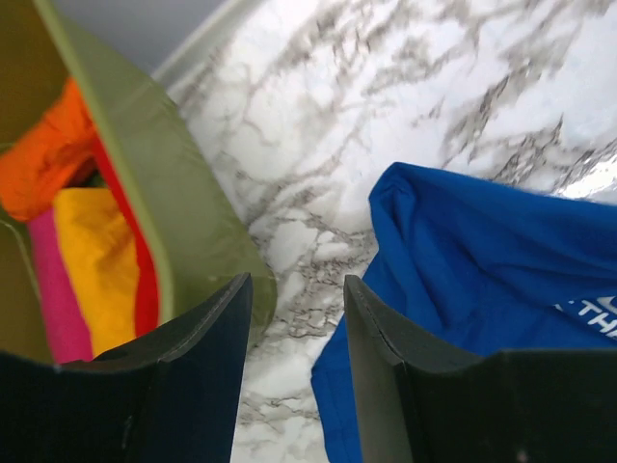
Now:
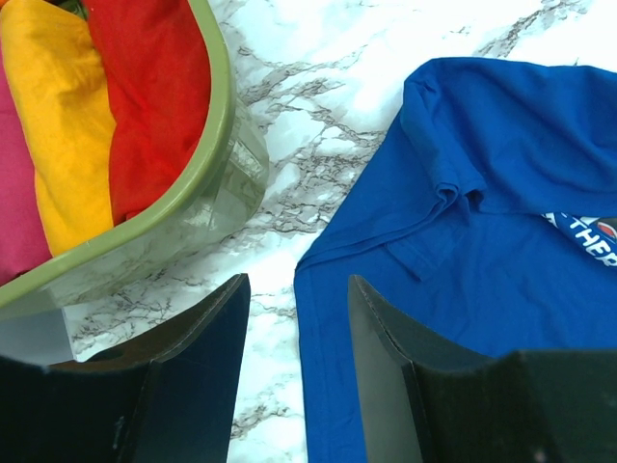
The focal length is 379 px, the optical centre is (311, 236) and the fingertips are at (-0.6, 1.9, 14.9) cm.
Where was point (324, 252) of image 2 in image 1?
[333, 356]
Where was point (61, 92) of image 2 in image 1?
[97, 260]
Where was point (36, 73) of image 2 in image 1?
[78, 250]
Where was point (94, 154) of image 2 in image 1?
[125, 307]
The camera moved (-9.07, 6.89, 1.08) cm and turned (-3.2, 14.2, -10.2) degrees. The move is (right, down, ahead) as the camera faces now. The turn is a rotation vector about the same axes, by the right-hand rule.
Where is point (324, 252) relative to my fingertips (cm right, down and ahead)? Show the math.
Match in image 1: (333, 356)
Lens distortion: small
Without the rotation = (333, 356) rotated by (3.2, -14.2, 10.2) degrees = (219, 329)
Disparity in x = 219 − 324 = -105 px
Pixels from centre = 219 − 311 = -92 px
Depth = (focal length × move right − pixels from centre × move ahead) / disparity = (379 × (-9.07) − (-92) × 1.08) / (-105) = (-3437.53 − (-99.36)) / (-105) = -3338.17 / (-105) = 31.8 cm
Right of the camera = (x − centre x) × depth / focal length = (324 − 311) × 31.8 / 379 = 1.1 cm
Down from the camera = (y − centre y) × depth / focal length = (252 − 236) × 31.8 / 379 = 1.3 cm
From the fingertips = (right, down, depth) − fingertips = (1.1, 1.3, 31.8) − (-0.6, 1.9, 14.9) = (1.7, -0.6, 16.9) cm
Between the fingers? no
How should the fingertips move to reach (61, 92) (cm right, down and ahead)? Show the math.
Match in image 1: (97, 260)
Lens distortion: small
Without the rotation = (97, 260) rotated by (3.2, -14.2, 10.2) degrees = (-49, 186)
Disparity in x = -49 − 61 = -110 px
Pixels from centre = -49 − 311 = -360 px
Depth = (focal length × move right − pixels from centre × move ahead) / disparity = (379 × (-9.07) − (-360) × 1.08) / (-110) = (-3437.53 − (-388.8)) / (-110) = -3048.73 / (-110) = 27.7 cm
Right of the camera ≈ -18.5 cm
Down from the camera ≈ -10.7 cm
From the fingertips = (right, down, depth) − fingertips = (-18.5, -10.7, 27.7) − (-0.6, 1.9, 14.9) = (-17.9, -12.6, 12.8) cm
Between the fingers? no
